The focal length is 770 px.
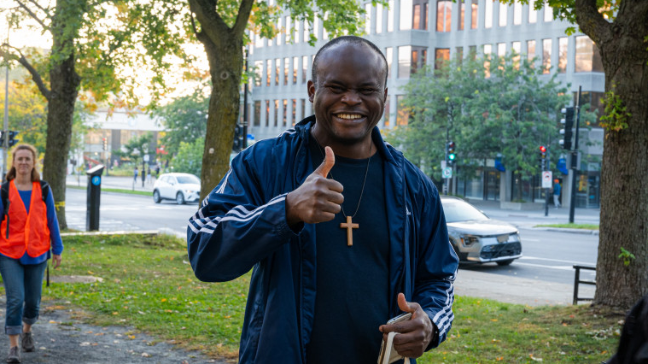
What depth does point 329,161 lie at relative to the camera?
239 centimetres

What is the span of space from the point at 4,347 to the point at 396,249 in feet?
20.2

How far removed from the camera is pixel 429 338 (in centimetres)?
256

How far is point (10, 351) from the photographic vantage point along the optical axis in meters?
6.93

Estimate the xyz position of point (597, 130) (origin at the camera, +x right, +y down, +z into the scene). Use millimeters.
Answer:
(16440, -3106, 45749)

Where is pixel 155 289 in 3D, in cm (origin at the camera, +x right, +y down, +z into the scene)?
(-250, 159, 1152)

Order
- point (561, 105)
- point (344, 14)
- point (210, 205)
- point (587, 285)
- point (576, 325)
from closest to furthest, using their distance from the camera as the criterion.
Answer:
point (210, 205) → point (576, 325) → point (587, 285) → point (344, 14) → point (561, 105)

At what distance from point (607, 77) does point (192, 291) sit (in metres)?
6.40

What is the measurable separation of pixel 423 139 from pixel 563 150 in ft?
26.7

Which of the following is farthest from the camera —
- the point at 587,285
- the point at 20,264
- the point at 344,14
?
the point at 344,14

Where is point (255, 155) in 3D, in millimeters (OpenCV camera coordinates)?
(-234, -92, 2640)

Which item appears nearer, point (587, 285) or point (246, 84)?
point (587, 285)

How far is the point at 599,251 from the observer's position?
29.3 feet

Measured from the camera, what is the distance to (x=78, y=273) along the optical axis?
12979 millimetres

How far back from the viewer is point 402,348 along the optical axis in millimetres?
2475

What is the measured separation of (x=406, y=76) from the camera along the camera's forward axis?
55.6m

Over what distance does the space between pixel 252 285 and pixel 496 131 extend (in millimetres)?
41380

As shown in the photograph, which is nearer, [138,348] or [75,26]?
[138,348]

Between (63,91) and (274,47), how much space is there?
49768 millimetres

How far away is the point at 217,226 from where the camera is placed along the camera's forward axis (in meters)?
2.39

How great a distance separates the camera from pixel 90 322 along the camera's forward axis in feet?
29.2

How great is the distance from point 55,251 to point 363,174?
5508 millimetres

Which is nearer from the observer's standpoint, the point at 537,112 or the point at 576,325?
the point at 576,325
